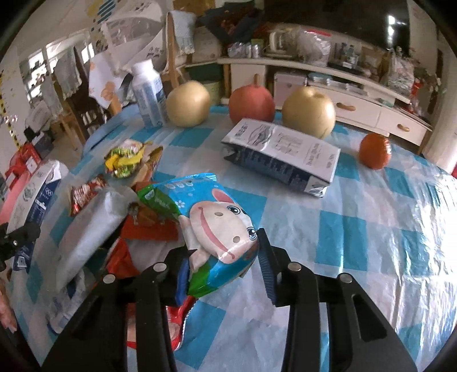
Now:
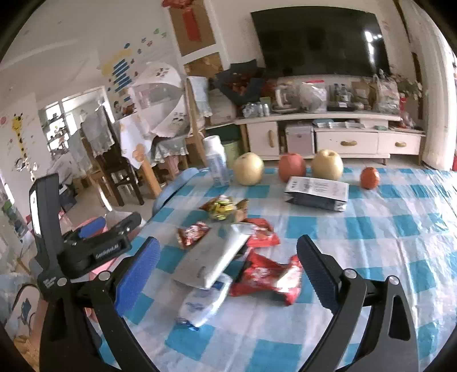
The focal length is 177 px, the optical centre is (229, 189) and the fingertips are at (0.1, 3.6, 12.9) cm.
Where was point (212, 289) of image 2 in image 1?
[66, 295]
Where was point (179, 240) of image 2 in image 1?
[70, 204]
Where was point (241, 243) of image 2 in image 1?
[107, 229]
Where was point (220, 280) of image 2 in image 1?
[76, 284]
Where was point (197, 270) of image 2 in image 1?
[56, 259]
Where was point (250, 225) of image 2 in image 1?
[130, 198]
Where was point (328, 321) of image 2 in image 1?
out of view
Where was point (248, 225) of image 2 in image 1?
[129, 197]
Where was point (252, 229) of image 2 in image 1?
[132, 206]
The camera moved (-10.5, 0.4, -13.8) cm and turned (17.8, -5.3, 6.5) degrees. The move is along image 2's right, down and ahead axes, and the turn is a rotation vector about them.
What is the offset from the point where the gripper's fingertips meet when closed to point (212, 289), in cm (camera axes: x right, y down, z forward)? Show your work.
Match in image 1: (66, 295)
Lens distortion: too large to triangulate
Depth ≈ 20.0 cm
Right of the camera ≈ -2.2 cm
Down from the camera ≈ 12.9 cm
From the fingertips = (right, down, depth) - fingertips = (-2.2, 12.9, 20.0) - (0.1, 3.6, 12.9) = (-2.3, 9.3, 7.1) cm
Between the fingers? no
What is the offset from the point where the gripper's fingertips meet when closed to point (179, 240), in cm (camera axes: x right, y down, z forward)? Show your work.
Match in image 1: (70, 204)
Lens distortion: too large to triangulate
Depth ≈ 30.3 cm
Right of the camera ≈ -9.2 cm
Down from the camera ≈ 9.3 cm
From the fingertips = (right, down, depth) - fingertips = (-9.2, 9.3, 30.3) - (0.1, 3.6, 12.9) = (-9.3, 5.7, 17.4) cm
Between the fingers? no
